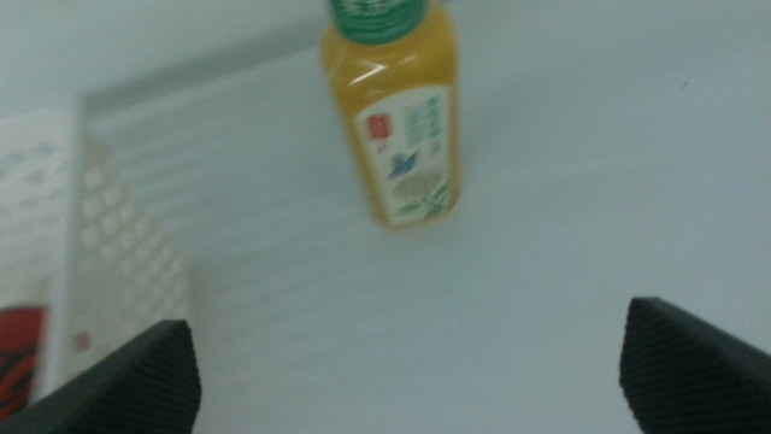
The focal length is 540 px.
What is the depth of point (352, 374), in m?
0.310
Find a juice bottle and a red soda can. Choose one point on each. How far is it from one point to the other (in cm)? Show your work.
Juice bottle: pixel (398, 121), depth: about 24.9 cm
Red soda can: pixel (22, 361), depth: about 25.4 cm
Difference across the image: about 20.7 cm
Depth difference = 25.4 - 24.9 = 0.5 cm
Total distance = sqrt(difference across the image^2 + depth difference^2) = sqrt(20.7^2 + 0.5^2) = 20.7 cm
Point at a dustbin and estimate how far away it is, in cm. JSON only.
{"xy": [115, 252], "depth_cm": 24.7}
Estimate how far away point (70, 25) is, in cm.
42.0
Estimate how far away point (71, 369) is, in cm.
19.4
